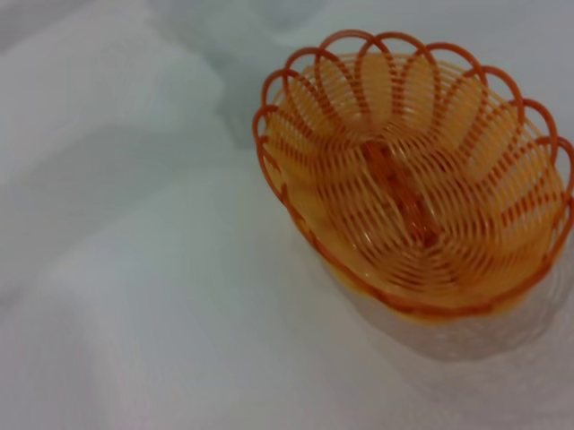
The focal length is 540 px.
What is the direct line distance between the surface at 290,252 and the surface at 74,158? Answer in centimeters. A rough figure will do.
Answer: 16
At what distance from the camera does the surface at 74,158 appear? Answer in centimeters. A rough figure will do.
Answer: 36
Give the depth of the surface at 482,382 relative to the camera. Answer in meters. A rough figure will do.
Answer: 0.24
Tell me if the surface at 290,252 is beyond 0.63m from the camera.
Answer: nope
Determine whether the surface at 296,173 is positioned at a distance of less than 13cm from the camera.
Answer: nope
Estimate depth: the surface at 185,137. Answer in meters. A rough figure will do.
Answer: 0.36
